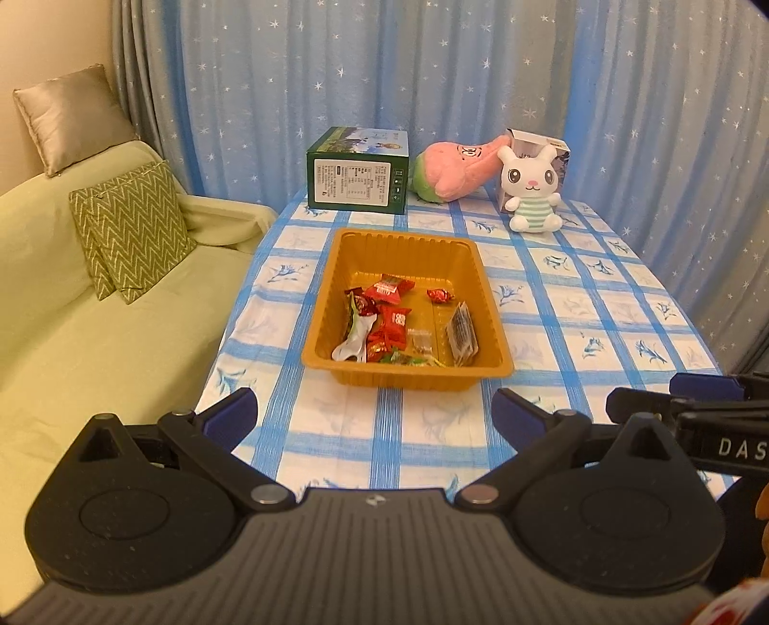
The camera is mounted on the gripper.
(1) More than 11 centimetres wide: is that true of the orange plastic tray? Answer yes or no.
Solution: yes
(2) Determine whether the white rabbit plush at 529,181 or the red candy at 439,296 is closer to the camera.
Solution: the red candy
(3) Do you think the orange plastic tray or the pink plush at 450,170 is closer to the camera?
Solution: the orange plastic tray
